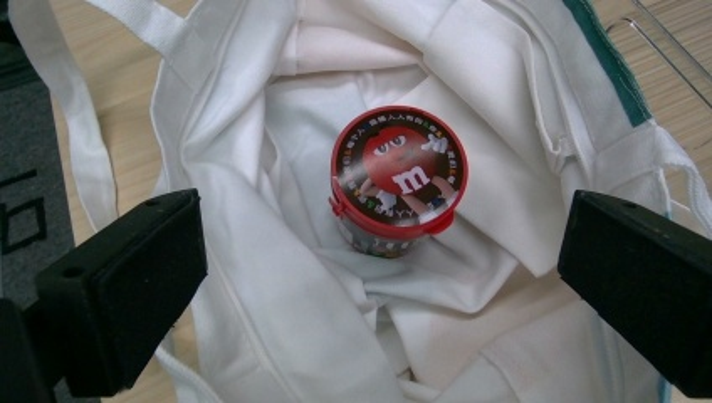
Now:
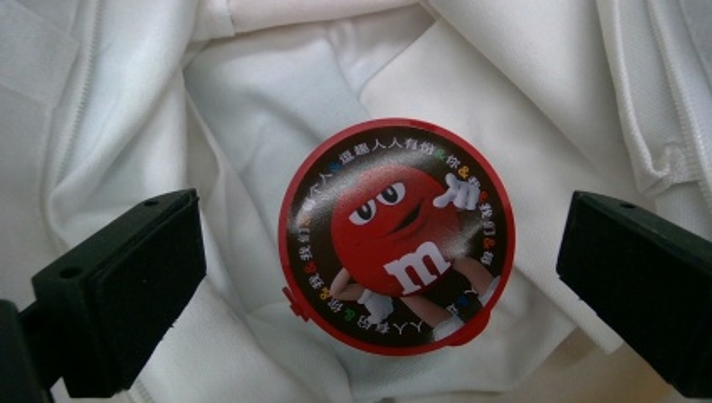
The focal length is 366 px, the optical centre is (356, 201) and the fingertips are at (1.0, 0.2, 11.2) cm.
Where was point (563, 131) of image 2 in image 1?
[509, 144]
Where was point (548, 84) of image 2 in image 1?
[497, 111]
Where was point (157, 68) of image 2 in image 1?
[255, 81]
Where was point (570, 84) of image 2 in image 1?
[510, 112]
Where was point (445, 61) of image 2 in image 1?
[434, 101]
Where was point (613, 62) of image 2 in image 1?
[532, 95]
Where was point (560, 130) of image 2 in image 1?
[508, 145]
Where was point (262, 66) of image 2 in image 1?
[312, 95]
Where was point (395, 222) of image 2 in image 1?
[399, 155]
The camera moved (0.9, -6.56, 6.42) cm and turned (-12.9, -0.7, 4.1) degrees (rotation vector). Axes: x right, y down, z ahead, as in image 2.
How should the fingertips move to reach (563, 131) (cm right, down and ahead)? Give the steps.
Match in image 1: (509, 144)
Lens distortion: small
Without the rotation = (509, 144) rotated by (12.9, 0.7, -4.1) degrees = (517, 42)
Disparity in y = 42 − 131 = -89 px
Pixels from centre = 42 − 201 = -159 px
Depth = (focal length × move down − pixels from centre × move ahead) ÷ disparity = (366 × (-6.56) − (-159) × 6.42) ÷ (-89) = (-2400.96 − (-1020.78)) ÷ (-89) = -1380.18 ÷ (-89) = 15.5 cm
Right of the camera = (x − centre x) × depth ÷ focal length = (563 − 356) × 15.5 ÷ 366 = 8.8 cm
Down from the camera = (y − centre y) × depth ÷ focal length = (131 − 201) × 15.5 ÷ 366 = -3.0 cm
Offset = (right, down, depth) − fingertips = (8.8, -3.0, 15.5) − (1.0, 0.2, 11.2) = (7.8, -3.2, 4.3) cm
Between the fingers? no
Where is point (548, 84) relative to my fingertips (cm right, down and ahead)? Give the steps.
Match in image 1: (497, 111)
Lens distortion: small
Without the rotation = (497, 111) rotated by (12.9, 0.7, -4.1) degrees = (505, 5)
Disparity in y = 5 − 84 = -79 px
Pixels from centre = 5 − 201 = -196 px
Depth = (focal length × move down − pixels from centre × move ahead) ÷ disparity = (366 × (-6.56) − (-196) × 6.42) ÷ (-79) = (-2400.96 − (-1258.32)) ÷ (-79) = -1142.64 ÷ (-79) = 14.5 cm
Right of the camera = (x − centre x) × depth ÷ focal length = (548 − 356) × 14.5 ÷ 366 = 7.6 cm
Down from the camera = (y − centre y) × depth ÷ focal length = (84 − 201) × 14.5 ÷ 366 = -4.6 cm
Offset = (right, down, depth) − fingertips = (7.6, -4.6, 14.5) − (1.0, 0.2, 11.2) = (6.6, -4.8, 3.3) cm
Between the fingers? no
